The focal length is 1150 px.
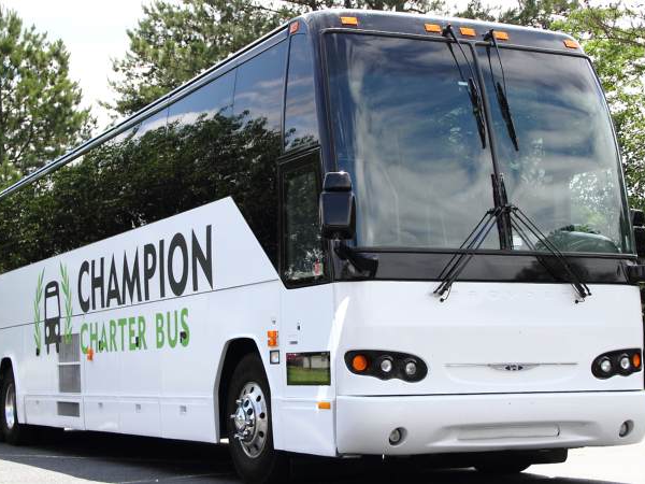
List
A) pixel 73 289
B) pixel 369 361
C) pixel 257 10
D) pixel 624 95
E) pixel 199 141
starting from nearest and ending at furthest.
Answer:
1. pixel 369 361
2. pixel 199 141
3. pixel 73 289
4. pixel 624 95
5. pixel 257 10

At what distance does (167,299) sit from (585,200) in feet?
15.5

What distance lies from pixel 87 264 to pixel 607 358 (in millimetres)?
7572

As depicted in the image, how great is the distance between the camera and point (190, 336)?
11.2 meters

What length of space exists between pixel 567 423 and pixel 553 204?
5.46 feet

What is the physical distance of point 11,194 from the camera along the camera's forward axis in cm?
1859

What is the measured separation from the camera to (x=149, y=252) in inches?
486

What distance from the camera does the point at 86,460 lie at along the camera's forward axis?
14.1 metres

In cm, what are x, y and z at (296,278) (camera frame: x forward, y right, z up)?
(904, -21, -28)

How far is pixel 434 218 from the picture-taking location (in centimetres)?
852

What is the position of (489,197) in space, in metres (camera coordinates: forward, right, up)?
(8.73, 1.26, 0.34)

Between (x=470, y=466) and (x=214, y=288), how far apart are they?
2846 millimetres

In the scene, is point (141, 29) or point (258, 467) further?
point (141, 29)

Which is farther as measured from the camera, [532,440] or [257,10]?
[257,10]

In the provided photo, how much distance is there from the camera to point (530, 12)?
37.3m

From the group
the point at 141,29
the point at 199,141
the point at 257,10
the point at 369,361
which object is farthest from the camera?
the point at 141,29

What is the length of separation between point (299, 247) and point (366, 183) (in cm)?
90

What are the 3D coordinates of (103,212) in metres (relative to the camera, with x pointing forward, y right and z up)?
(14.07, -2.68, 0.36)

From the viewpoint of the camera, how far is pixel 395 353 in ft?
27.0

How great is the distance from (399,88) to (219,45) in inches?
1272

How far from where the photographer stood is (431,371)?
8.31m

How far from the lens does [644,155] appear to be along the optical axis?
28.1 metres

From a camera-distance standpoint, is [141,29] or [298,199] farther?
[141,29]
